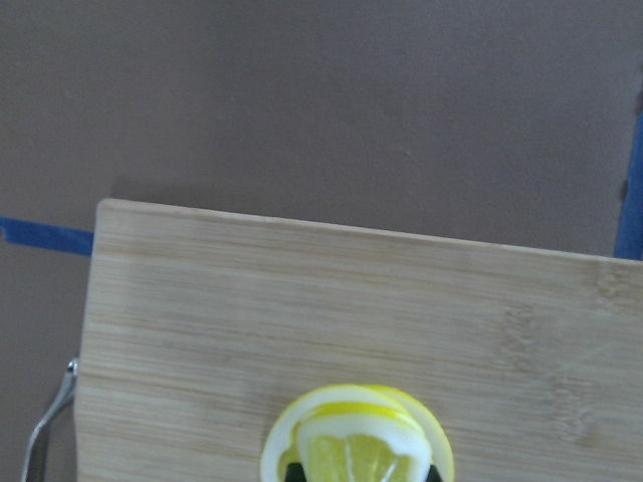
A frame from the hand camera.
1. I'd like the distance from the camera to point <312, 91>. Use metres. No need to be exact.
0.19 metres.
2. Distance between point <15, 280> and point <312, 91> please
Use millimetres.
147 millimetres.
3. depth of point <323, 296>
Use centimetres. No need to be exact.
16 centimetres.
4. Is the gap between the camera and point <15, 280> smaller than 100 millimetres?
No.
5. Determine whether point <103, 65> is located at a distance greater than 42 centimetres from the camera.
No.
